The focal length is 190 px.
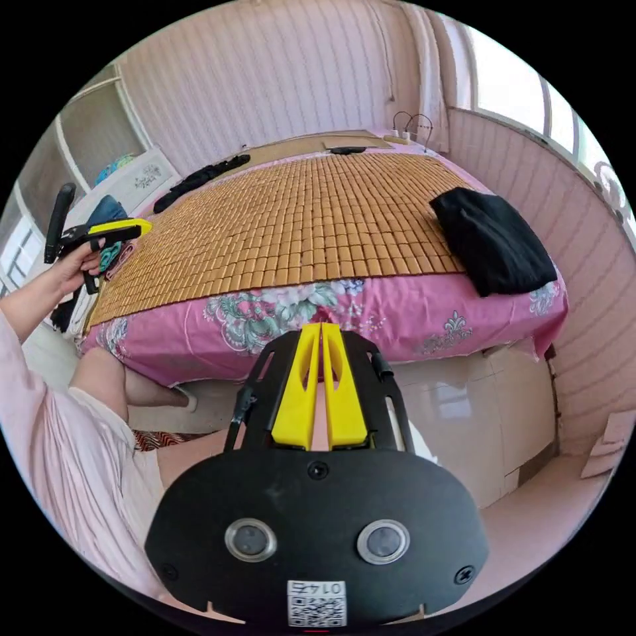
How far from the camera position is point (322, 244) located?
1.209 ft

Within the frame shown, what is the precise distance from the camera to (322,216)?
1.384 ft

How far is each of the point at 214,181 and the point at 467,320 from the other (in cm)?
141.8

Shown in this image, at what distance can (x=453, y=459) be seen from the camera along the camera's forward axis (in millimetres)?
532

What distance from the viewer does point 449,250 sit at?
31.4 centimetres

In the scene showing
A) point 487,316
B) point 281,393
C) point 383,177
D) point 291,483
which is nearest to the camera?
point 291,483

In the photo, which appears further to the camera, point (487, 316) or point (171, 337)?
point (171, 337)

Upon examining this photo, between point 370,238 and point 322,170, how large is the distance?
0.509 metres

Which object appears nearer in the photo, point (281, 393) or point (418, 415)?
point (281, 393)

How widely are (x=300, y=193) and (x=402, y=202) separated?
0.318 metres

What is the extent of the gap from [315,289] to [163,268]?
52.7 cm

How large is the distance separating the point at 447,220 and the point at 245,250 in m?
0.456

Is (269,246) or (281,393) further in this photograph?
(269,246)

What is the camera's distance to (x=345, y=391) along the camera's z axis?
2.89 inches

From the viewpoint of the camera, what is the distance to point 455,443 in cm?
56.2

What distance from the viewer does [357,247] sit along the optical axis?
35.1 cm

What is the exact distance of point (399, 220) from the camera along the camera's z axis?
1.232 ft

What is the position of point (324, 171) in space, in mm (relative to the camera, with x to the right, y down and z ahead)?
(17, -604, 590)

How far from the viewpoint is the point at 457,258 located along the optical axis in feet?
0.993

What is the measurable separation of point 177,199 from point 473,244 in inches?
62.22

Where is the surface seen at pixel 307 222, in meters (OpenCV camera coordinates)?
(-0.030, -0.250, 0.415)

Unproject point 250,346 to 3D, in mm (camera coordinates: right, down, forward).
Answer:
(-125, 39, 322)

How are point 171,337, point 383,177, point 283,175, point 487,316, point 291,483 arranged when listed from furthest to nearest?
point 283,175 → point 383,177 → point 171,337 → point 487,316 → point 291,483
